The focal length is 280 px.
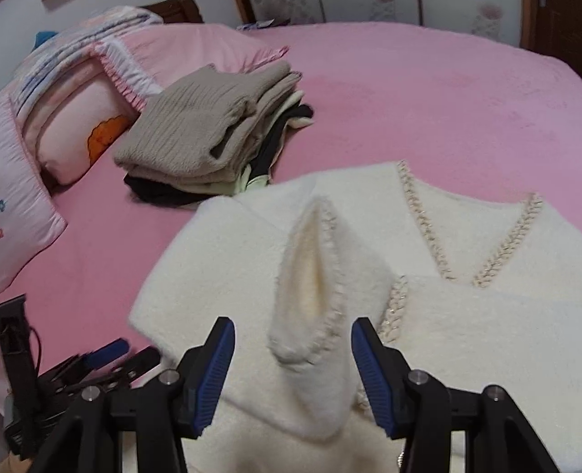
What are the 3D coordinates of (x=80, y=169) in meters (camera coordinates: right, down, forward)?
(-0.611, -0.205, 0.622)

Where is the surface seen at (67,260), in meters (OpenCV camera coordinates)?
(-0.446, 0.041, 0.422)

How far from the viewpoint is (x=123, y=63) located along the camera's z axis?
531 millimetres

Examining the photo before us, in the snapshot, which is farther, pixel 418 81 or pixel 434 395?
pixel 418 81

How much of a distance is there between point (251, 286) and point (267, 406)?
99mm

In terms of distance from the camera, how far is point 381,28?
91.3cm

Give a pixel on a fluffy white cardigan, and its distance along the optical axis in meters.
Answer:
(496,320), 0.205 meters

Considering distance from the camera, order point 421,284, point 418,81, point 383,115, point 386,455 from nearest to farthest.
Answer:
point 386,455, point 421,284, point 383,115, point 418,81

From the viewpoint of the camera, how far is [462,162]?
340mm

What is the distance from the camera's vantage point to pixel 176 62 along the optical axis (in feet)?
2.09

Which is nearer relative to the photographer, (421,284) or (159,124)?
(421,284)

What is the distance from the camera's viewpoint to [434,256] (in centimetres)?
26.5

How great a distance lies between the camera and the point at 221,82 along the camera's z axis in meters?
0.47

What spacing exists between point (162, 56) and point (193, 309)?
2.472 ft

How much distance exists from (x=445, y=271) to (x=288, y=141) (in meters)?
0.33

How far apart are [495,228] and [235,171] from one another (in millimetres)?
342

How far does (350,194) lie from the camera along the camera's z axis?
1.086ft

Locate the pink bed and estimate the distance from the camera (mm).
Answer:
[451, 102], 447 mm

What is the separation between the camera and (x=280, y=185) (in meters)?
0.37
